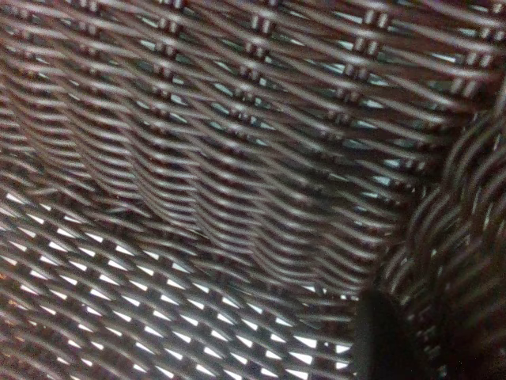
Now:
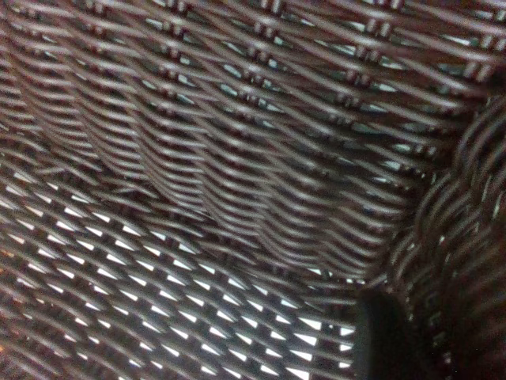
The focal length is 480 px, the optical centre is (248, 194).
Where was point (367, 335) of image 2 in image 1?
on the gripper
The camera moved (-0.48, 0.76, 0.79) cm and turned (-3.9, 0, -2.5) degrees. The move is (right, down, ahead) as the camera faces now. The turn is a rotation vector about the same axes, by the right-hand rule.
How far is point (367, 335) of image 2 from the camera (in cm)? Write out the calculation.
In image 1: it moves with the camera, so can't triangulate
Depth ≈ 9.8 cm
